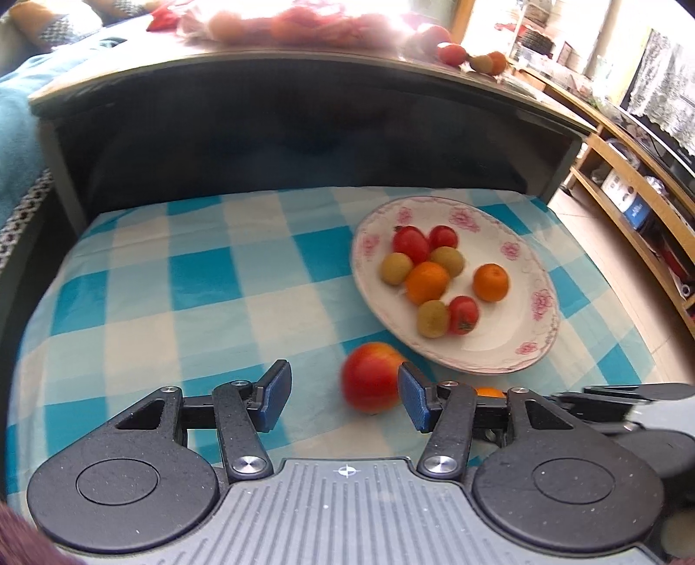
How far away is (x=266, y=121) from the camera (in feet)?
0.806

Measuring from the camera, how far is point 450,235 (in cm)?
27.1

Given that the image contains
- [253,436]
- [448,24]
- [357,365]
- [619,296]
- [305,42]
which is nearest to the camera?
[253,436]

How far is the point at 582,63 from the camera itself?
1.014 meters

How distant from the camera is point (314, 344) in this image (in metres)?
0.220

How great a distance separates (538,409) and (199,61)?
276mm

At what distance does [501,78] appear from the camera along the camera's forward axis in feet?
1.027

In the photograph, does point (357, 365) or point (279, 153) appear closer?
point (357, 365)

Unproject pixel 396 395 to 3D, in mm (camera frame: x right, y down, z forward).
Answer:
(27, 57, 178)

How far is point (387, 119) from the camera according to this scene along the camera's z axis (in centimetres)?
27.5

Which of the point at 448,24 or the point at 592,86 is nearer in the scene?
the point at 592,86

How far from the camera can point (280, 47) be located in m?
0.196

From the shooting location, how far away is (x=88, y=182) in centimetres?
22.4

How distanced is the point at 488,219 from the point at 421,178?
0.309 ft

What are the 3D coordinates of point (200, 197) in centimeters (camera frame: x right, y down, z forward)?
(-14.7, -9.6, 28.7)

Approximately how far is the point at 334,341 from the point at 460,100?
256 millimetres

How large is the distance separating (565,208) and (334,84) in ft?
3.783

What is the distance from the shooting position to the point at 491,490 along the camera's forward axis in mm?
49

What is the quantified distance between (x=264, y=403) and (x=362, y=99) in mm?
259

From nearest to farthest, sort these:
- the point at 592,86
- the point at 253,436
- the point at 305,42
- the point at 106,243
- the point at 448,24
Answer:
the point at 253,436
the point at 305,42
the point at 106,243
the point at 592,86
the point at 448,24

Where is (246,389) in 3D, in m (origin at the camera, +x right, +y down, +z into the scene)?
(-0.035, 0.032, 0.104)

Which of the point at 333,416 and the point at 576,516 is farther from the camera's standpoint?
the point at 333,416

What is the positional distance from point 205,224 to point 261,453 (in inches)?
9.84
